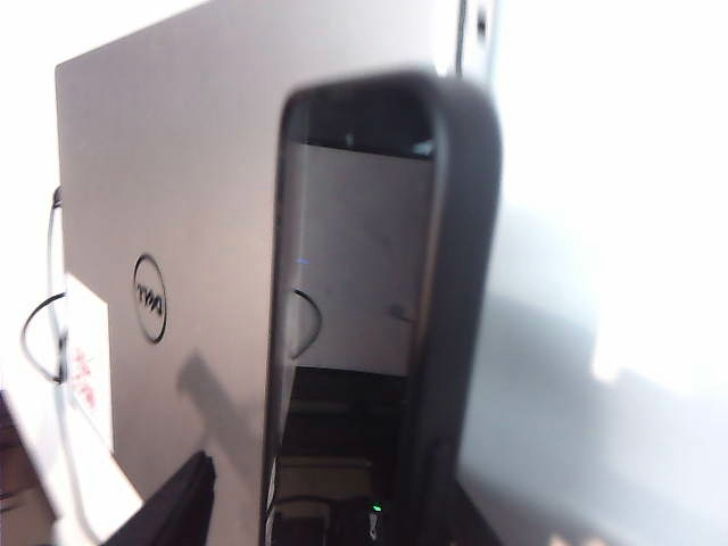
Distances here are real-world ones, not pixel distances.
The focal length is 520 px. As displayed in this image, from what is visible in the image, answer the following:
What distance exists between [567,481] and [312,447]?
6.0cm

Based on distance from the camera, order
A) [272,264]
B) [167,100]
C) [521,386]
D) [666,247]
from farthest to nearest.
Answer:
[167,100] → [272,264] → [521,386] → [666,247]

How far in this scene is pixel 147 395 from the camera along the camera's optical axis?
0.836 feet

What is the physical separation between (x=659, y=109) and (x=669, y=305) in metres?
0.036

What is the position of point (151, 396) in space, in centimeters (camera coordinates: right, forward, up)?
(-10.6, 25.1, -6.0)

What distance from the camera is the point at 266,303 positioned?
16.6cm

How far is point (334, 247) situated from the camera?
13.3 cm

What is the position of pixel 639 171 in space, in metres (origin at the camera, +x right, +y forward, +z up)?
(0.051, 0.099, 0.019)

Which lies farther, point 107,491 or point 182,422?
point 107,491

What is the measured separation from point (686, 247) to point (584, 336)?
0.089ft

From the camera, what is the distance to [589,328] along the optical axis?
4.31 inches

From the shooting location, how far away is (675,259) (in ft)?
0.316

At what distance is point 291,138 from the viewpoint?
14.1cm

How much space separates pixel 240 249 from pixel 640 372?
12.4cm

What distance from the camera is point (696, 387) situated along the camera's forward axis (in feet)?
0.314

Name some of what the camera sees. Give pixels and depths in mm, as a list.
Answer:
- phone (364, 286): 127 mm

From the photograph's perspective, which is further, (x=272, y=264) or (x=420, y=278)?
(x=272, y=264)

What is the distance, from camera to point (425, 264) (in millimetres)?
112
